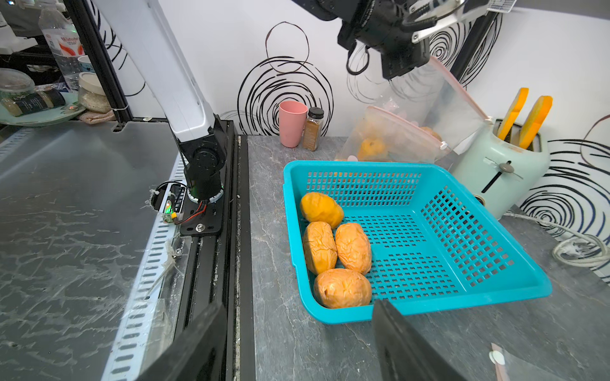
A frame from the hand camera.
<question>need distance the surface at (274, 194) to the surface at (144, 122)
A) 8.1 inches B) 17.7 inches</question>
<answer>B</answer>
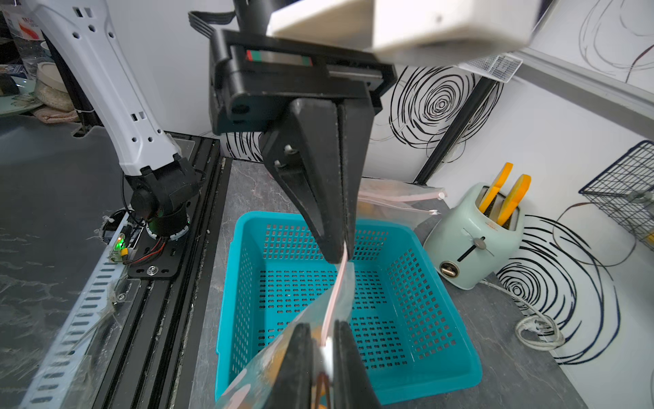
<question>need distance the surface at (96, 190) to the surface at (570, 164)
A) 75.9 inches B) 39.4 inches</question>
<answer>B</answer>
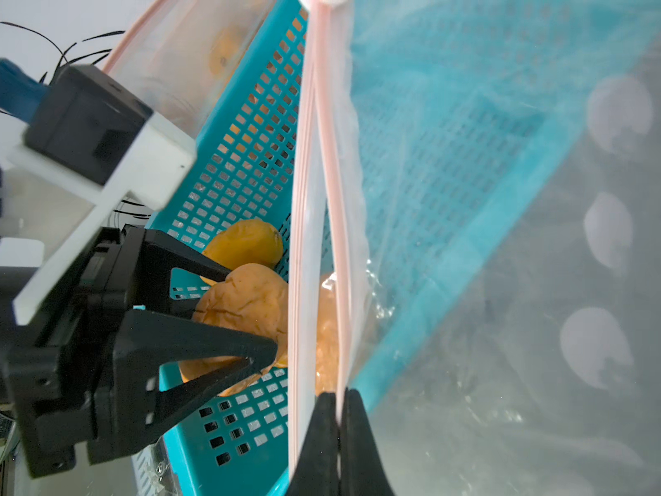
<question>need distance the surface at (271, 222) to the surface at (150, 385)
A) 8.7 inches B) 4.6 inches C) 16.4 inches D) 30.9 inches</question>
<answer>A</answer>
